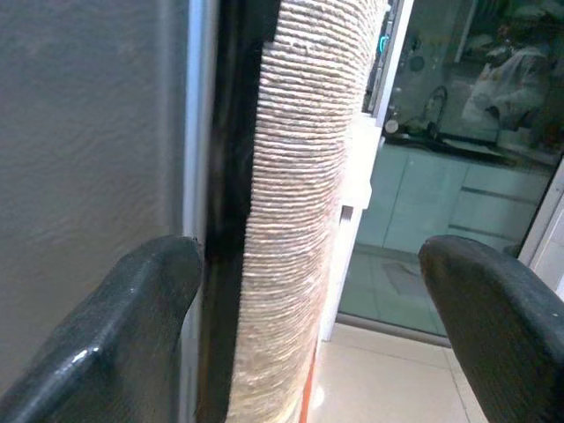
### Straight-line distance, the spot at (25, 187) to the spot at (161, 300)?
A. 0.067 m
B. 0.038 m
A.

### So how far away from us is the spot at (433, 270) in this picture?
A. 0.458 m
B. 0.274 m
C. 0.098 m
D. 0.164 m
C.

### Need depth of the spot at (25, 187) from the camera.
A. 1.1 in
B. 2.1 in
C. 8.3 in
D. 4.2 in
D.

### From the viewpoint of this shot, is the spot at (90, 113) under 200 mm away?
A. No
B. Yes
B.

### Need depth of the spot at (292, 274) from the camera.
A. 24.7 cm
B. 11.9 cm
B.

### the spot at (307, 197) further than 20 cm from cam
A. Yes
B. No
B.

